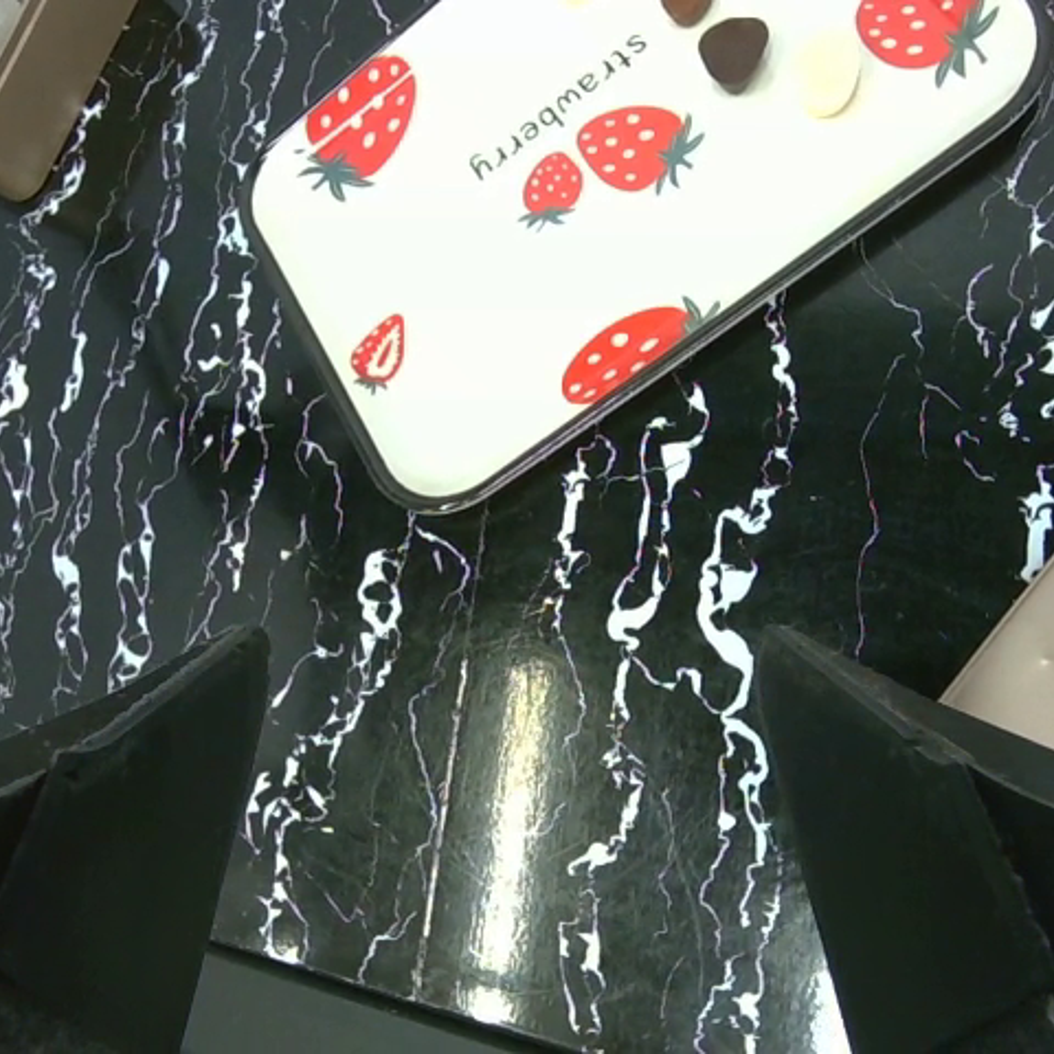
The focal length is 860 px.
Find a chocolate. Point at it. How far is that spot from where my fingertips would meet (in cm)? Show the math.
Where the fingertips would meet: at (508, 648), depth ≈ 14.9 cm
Chocolate: at (732, 45), depth ≈ 39.9 cm
Ahead = object depth - fingertip depth = 39.9 - 14.9 = 25.0 cm
Right of the fingertips ≈ 10.2 cm
Down from the fingertips ≈ -24.9 cm
Distance = √(ahead² + right² + down²) = √(25.0² + 10.2² + (-24.9)²) = 36.7 cm
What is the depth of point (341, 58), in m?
0.511
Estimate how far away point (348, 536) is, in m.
0.444
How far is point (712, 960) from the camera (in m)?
0.343
